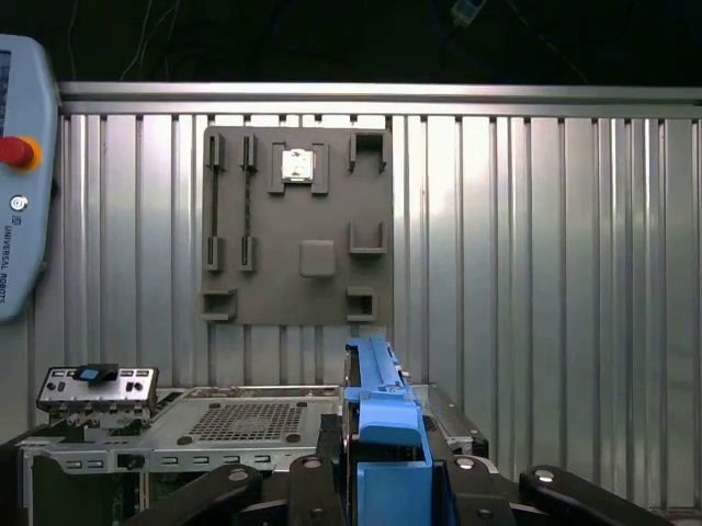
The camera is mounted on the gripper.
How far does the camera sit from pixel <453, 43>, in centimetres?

132.1 centimetres from the camera.

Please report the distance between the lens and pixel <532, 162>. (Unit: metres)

Roughly 0.492 metres.

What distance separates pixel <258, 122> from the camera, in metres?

About 0.481 metres from the camera.

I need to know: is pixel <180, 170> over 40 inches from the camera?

No

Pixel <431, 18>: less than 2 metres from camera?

Yes

